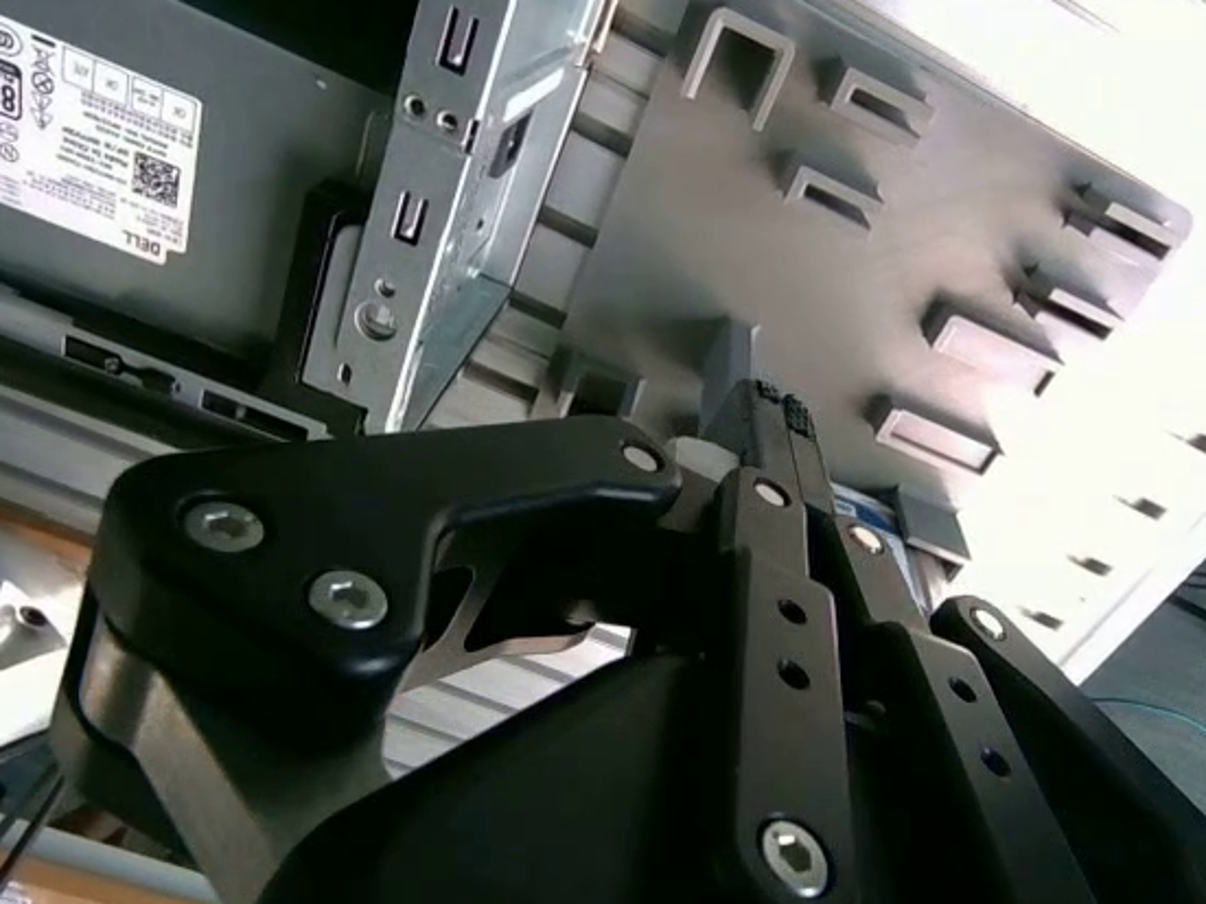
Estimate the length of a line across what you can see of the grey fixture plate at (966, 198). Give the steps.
True size ≈ 20.7 cm
Edges: (624, 170), (1076, 360)
Size in the image = √((1076 - 624)² + (360 - 170)²) = 490 px
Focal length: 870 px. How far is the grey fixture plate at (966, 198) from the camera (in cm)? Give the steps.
Depth = focal length · true size / size in the image = 870 · 20.7 / 490 = 36.8 cm
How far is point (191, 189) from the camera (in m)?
0.199
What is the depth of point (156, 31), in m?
0.182
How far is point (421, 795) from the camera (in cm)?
6.5
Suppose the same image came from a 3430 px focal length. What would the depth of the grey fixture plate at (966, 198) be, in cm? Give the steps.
Depth = focal length · true size / size in the image = 3430 · 20.7 / 490 = 144.9 cm
